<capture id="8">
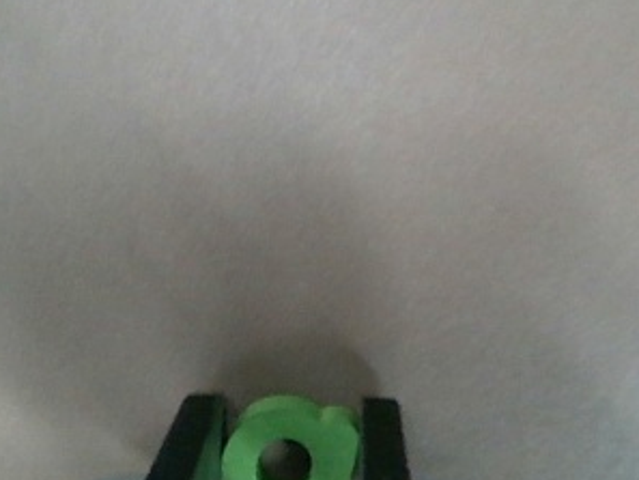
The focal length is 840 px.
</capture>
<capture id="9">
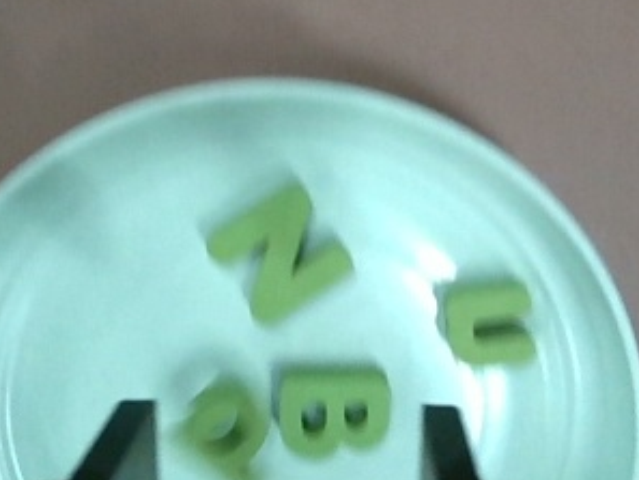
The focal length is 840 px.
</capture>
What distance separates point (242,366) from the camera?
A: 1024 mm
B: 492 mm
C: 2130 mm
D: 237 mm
D
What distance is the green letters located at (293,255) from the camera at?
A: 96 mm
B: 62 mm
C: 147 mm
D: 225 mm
D
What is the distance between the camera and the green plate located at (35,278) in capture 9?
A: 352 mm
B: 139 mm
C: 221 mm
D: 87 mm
C
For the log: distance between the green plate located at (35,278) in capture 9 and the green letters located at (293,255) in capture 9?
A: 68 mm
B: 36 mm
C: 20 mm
A
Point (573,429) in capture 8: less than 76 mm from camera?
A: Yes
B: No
B
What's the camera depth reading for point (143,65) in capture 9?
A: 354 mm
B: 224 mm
B
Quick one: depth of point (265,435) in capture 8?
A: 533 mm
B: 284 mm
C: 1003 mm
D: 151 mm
D
